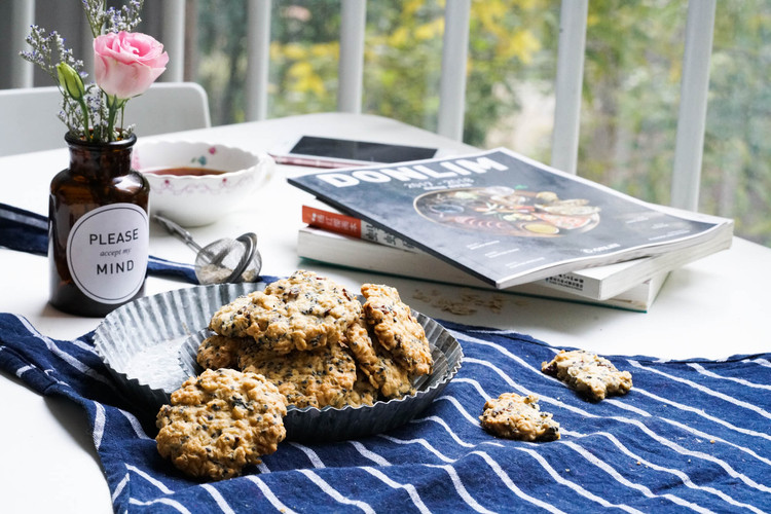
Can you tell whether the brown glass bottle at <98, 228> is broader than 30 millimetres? Yes
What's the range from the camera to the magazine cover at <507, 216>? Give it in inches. It's about 41.2 inches away.
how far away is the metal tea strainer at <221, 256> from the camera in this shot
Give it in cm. Approximately 98.5 centimetres.
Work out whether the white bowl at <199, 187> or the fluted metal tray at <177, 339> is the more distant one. The farther one is the white bowl.
